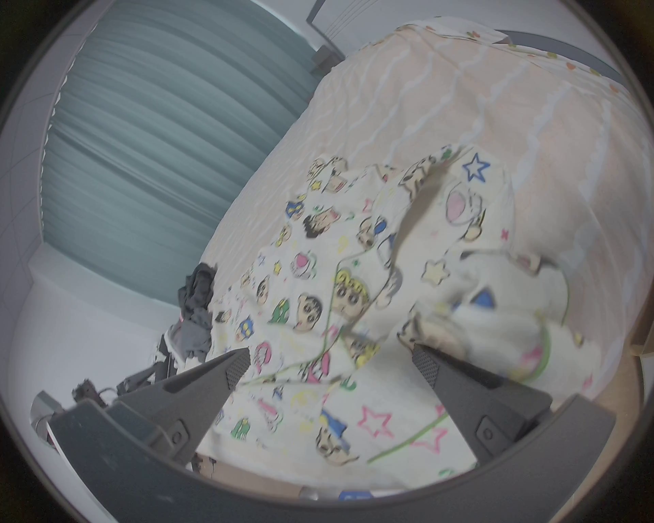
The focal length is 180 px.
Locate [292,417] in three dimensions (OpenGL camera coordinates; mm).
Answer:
(-35, -155, -138)

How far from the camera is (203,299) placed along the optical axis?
0.583 metres

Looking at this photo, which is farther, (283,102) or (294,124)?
(283,102)

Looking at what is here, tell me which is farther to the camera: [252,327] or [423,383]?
[252,327]

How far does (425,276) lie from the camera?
5.37 inches

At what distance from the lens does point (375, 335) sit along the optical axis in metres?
0.145

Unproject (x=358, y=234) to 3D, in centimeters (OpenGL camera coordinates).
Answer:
(3.7, 3.1, -20.1)

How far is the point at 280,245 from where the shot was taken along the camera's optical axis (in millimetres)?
305

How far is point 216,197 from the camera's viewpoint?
4.690 feet

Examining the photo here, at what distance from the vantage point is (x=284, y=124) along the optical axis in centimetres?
122.5

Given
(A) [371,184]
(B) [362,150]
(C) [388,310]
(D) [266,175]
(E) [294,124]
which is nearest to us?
(C) [388,310]

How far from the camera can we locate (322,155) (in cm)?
32.2

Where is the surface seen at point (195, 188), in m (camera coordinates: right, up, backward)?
(-1.187, 0.662, -1.291)

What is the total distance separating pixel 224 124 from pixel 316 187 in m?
1.456

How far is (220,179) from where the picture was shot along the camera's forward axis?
1341 mm

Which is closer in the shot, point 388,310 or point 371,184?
point 388,310

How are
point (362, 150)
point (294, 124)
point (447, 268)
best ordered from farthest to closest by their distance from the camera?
1. point (294, 124)
2. point (362, 150)
3. point (447, 268)

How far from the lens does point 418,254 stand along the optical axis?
0.148 meters

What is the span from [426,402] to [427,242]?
0.413 feet

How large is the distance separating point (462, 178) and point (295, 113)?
1623 mm

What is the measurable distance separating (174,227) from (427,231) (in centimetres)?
209.2

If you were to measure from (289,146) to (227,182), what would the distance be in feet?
3.422

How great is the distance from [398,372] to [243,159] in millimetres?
1713
